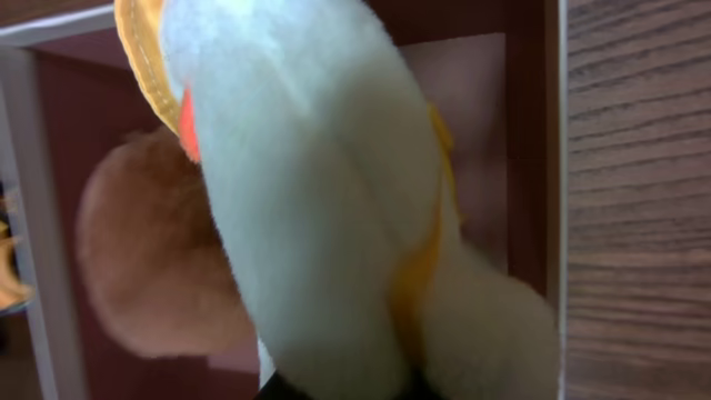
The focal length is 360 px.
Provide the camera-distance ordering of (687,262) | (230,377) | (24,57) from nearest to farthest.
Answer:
(24,57) → (687,262) → (230,377)

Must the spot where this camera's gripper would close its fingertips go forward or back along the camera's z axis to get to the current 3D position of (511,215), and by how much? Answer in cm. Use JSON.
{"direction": "forward", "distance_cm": 8.1}

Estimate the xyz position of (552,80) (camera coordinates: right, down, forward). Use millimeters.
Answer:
(91, -54, 162)

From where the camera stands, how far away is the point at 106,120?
0.540 feet

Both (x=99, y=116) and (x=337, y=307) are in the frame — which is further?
(x=99, y=116)

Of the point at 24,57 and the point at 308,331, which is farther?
the point at 24,57

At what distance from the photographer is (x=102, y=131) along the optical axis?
163 millimetres

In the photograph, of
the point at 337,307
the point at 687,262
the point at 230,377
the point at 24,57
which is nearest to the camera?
the point at 337,307

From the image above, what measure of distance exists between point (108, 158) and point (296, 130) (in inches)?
5.44

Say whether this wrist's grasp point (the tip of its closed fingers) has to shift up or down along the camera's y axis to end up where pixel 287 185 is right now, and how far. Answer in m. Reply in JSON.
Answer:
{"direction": "up", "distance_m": 0.037}

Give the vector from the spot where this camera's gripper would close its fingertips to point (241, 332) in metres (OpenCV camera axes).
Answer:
(-0.047, 0.022, 0.057)

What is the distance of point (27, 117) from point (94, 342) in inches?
3.82

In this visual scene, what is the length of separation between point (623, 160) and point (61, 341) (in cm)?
25.4

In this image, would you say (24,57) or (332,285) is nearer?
(332,285)

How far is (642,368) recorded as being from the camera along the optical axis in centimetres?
17.1

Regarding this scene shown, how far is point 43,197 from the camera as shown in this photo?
5.60 inches

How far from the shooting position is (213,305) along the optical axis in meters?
0.147

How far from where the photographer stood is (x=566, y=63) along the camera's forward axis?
0.161 metres

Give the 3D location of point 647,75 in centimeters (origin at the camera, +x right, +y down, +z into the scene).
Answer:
(12.7, -5.3, 15.4)

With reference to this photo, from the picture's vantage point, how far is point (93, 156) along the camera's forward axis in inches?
6.25

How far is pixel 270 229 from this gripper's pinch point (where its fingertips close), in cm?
4.4

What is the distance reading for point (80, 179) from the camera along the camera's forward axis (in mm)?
153

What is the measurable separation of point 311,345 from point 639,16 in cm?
18.8

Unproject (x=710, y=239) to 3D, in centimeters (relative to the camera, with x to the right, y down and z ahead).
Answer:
(15.6, 1.8, 15.6)

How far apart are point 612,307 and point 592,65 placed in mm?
113

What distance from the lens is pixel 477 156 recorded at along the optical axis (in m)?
0.177
